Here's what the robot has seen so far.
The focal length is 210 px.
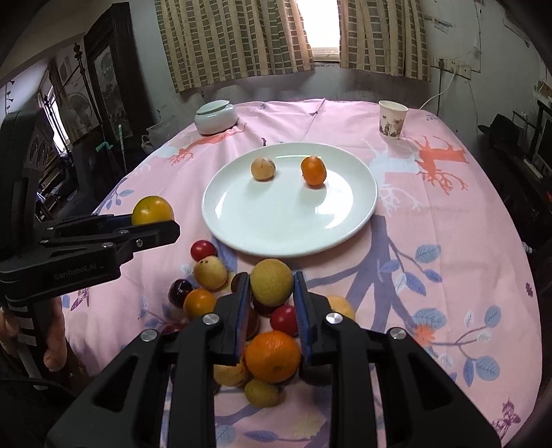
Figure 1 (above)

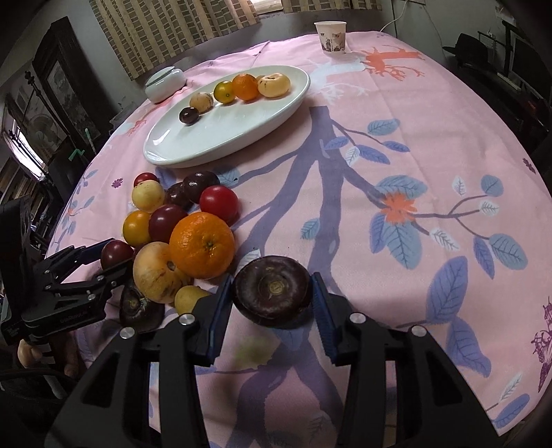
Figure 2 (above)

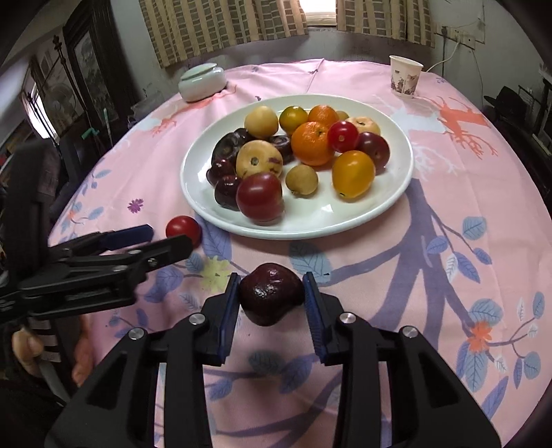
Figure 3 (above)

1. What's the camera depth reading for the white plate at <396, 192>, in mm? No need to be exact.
Estimated at 143 mm.
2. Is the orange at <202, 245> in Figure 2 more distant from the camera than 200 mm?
No.
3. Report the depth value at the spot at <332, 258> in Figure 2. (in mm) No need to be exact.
About 135 mm.
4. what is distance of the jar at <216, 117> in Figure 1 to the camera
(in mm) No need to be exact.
About 556 mm.
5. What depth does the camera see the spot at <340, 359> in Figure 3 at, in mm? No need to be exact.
65 mm, roughly.
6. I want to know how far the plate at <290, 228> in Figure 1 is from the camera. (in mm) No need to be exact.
278 mm.
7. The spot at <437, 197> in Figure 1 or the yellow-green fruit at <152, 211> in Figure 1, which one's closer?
The nearer one is the yellow-green fruit at <152, 211> in Figure 1.
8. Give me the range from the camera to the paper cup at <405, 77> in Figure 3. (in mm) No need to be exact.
It's 276 mm away.
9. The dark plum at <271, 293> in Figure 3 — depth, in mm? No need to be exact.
Close to 103 mm.
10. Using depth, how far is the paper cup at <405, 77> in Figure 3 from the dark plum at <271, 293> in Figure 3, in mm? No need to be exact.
Looks like 450 mm.
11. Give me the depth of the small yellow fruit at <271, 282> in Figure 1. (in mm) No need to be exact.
106 mm, roughly.
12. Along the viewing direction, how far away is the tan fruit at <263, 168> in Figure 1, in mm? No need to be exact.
338 mm, roughly.
